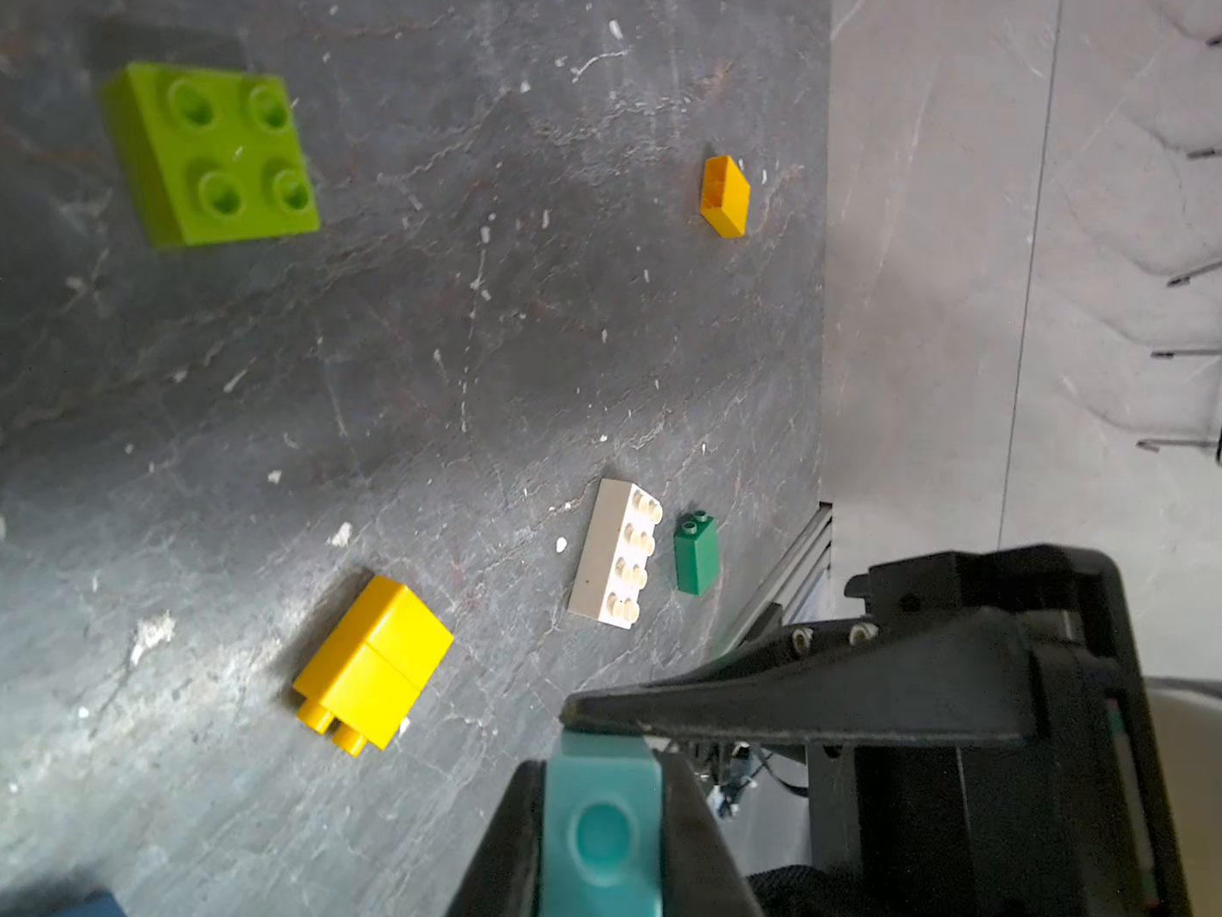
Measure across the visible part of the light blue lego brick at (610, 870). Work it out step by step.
Real size ≈ 1.4 cm
Opposite edges: (542, 870), (659, 870)
Size in pixels = 659 − 542 = 117 px
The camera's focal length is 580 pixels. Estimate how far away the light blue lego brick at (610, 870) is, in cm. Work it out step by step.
Depth = focal length × real size ÷ size in pixels = 580 × 1.4 ÷ 117 = 6.9 cm
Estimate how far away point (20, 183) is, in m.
0.115
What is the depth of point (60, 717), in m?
0.128
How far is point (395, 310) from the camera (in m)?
0.187
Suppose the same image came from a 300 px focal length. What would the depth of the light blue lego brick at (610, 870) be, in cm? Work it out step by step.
Depth = focal length × real size ÷ size in pixels = 300 × 1.4 ÷ 117 = 3.6 cm
